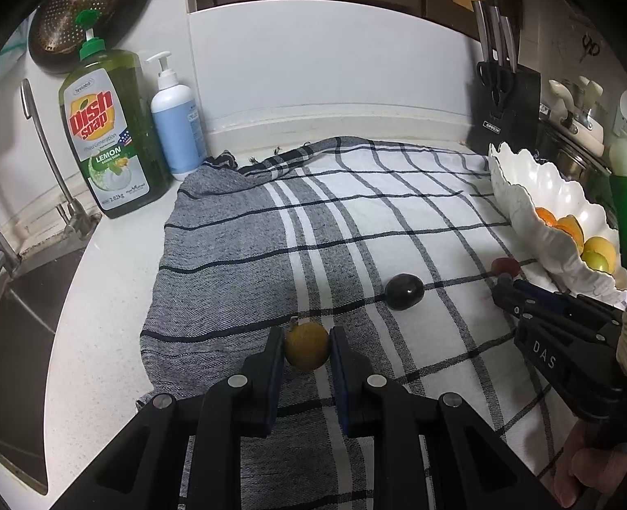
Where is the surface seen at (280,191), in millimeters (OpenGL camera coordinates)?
(-36, 72, -276)

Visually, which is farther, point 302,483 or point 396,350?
point 396,350

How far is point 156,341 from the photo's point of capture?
0.143 metres

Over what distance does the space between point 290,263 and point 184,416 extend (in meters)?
0.150

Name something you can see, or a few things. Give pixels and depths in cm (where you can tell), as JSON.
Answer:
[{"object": "sink", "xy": [19, 327]}, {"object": "small yellow fruit", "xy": [306, 346], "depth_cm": 10.4}, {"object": "dark plum", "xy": [404, 290], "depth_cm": 15.8}, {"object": "dish soap bottle", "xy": [109, 135], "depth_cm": 19.1}, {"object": "white pump bottle", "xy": [174, 123], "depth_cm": 24.7}, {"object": "black knife block", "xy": [507, 108]}]

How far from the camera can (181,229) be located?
228 millimetres

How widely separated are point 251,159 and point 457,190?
0.945ft

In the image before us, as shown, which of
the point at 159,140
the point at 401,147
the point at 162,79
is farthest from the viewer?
the point at 401,147

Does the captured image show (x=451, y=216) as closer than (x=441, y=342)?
No

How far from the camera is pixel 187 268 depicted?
0.194 m

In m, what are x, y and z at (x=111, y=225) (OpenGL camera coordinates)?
(-0.270, 0.045, -0.256)

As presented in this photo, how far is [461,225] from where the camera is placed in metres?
0.237

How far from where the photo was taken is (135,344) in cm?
14.8

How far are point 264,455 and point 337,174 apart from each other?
294mm

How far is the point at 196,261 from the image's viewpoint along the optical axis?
20.1 centimetres

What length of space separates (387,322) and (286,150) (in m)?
0.298

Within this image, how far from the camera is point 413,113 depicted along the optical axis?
393 mm

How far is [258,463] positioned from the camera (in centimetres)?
9.9
